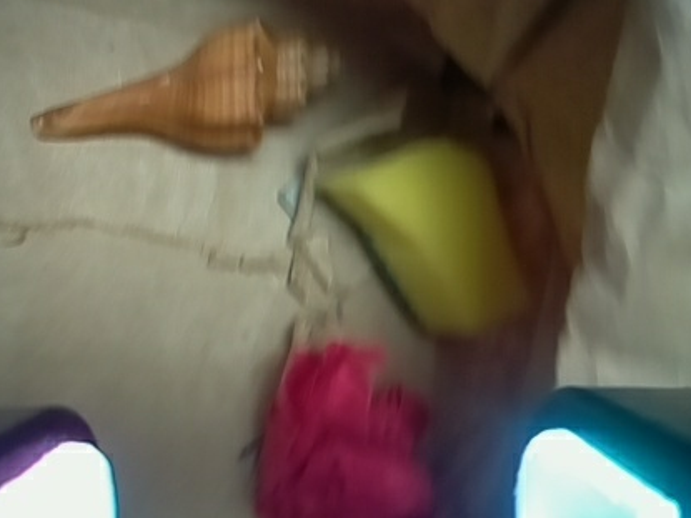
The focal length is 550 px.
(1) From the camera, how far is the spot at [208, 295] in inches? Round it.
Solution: Maybe 7 in.
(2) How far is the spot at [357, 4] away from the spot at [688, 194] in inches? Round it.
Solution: Just about 5 in.
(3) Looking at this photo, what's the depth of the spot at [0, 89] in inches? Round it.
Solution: It's 6 in away.
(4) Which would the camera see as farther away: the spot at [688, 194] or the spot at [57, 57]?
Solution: I'd go with the spot at [57, 57].
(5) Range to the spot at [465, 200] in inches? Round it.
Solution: It's roughly 6 in from the lens.
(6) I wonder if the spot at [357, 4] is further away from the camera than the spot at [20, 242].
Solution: yep
